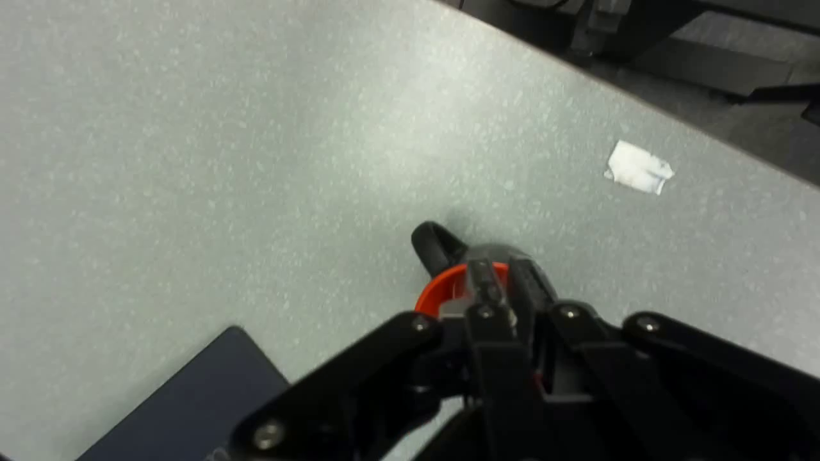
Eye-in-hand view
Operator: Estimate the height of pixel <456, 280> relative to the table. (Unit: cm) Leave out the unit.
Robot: 9.1
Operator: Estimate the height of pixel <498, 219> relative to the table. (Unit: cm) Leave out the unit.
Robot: 0.0
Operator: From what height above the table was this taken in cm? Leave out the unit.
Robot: 34.3
